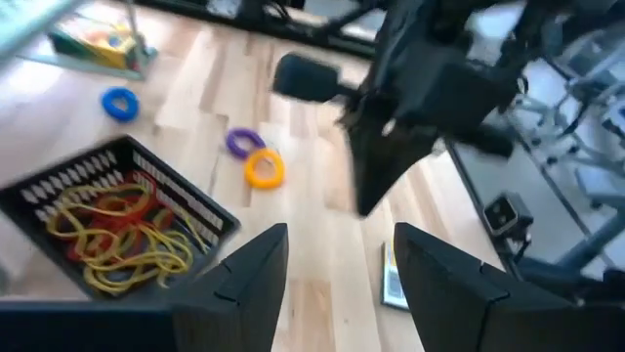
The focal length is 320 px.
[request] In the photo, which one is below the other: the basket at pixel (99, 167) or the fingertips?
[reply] the fingertips
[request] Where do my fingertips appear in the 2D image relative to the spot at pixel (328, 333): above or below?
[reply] above
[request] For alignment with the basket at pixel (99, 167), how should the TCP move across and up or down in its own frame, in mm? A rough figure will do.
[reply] left by 216, down by 36
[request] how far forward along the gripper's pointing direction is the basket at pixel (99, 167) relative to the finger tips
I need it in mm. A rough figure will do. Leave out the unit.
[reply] 186
